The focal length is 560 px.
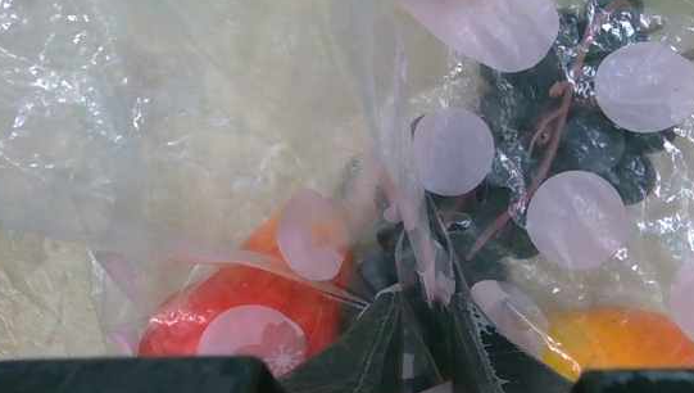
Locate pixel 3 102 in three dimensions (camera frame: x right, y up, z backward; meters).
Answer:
(-0.123, 0.035, -0.221)

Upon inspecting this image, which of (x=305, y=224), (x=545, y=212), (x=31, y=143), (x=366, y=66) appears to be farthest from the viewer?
(x=31, y=143)

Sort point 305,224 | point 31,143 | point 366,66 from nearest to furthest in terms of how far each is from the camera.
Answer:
point 305,224, point 366,66, point 31,143

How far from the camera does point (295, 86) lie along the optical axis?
0.677 ft

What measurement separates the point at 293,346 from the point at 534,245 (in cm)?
7.0

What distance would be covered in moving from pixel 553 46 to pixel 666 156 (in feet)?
0.142

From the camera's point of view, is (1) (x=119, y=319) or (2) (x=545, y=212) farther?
(1) (x=119, y=319)

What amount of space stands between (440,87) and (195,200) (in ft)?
0.325

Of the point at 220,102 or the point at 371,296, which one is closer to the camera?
the point at 371,296

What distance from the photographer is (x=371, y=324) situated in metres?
0.112

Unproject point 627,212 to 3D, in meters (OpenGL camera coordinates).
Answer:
(0.073, -0.004, -0.137)

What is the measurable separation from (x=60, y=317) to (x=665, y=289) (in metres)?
0.200

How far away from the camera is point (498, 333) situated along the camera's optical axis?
0.342ft

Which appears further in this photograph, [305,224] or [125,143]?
[125,143]

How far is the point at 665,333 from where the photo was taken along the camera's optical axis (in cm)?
12.4

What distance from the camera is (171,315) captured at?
0.166 meters

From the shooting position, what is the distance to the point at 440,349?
0.136m

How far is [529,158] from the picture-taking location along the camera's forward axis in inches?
5.89

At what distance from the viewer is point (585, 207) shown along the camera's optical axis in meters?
0.140

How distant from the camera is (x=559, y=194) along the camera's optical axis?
14.3cm

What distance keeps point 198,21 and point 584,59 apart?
5.53 inches

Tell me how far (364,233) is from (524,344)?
0.225 ft

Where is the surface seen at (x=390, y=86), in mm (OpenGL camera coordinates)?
(16, 39, -195)
